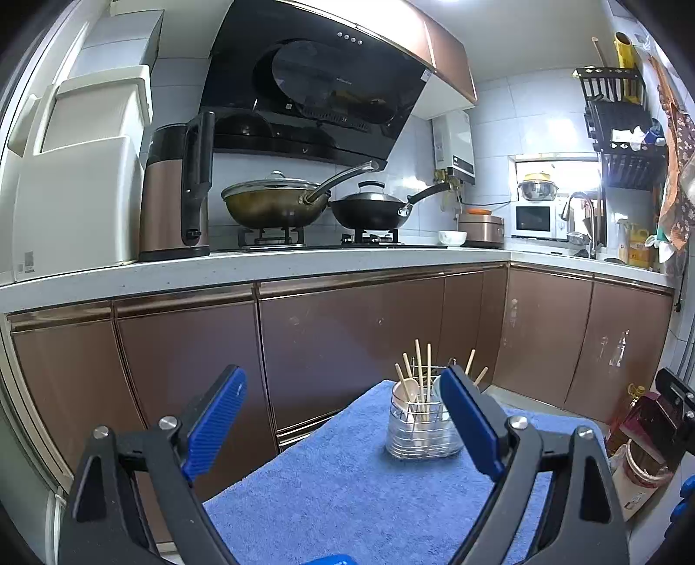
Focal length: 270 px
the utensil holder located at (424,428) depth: 0.366m
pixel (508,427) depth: 0.069m
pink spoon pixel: no pink spoon visible
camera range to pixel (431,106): 1.213m
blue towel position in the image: (348,491)
